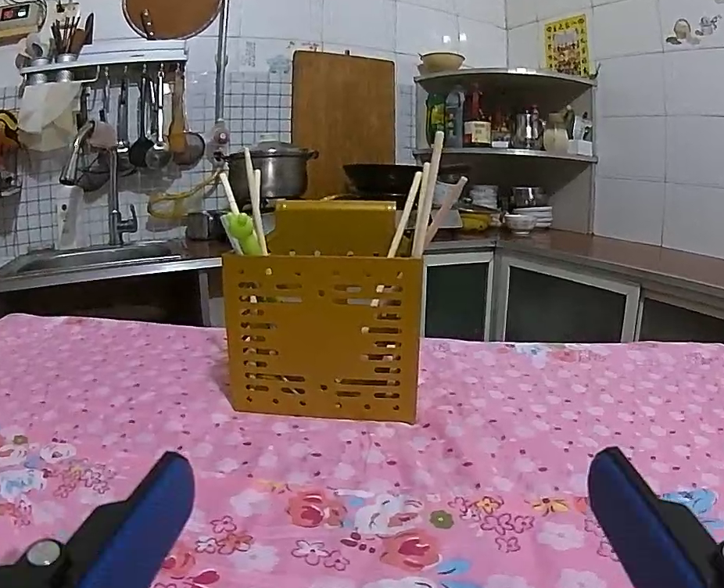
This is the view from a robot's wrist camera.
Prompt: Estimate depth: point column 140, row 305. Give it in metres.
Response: That's 1.145 metres.

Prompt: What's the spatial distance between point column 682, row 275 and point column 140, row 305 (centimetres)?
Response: ~132.4 centimetres

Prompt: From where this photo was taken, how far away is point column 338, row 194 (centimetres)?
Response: About 181.4 centimetres from the camera.

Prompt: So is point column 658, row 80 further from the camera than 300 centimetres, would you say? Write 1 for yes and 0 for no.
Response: 0

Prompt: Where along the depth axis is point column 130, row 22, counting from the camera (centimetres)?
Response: Roughly 135.6 centimetres from the viewpoint.

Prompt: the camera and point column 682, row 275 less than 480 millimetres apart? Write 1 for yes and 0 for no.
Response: 0

